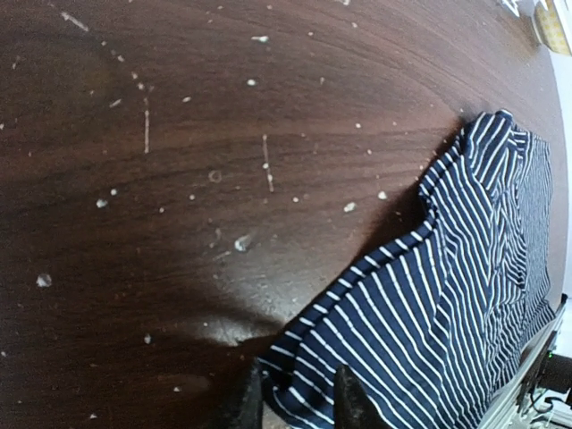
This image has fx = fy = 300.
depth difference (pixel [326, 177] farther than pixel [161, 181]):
2.8 cm
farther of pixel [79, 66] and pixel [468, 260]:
pixel [468, 260]
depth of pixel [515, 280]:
21.1 cm
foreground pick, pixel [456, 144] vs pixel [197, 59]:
pixel [197, 59]
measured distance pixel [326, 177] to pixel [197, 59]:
5.9 cm
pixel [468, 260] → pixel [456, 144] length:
6.8 cm
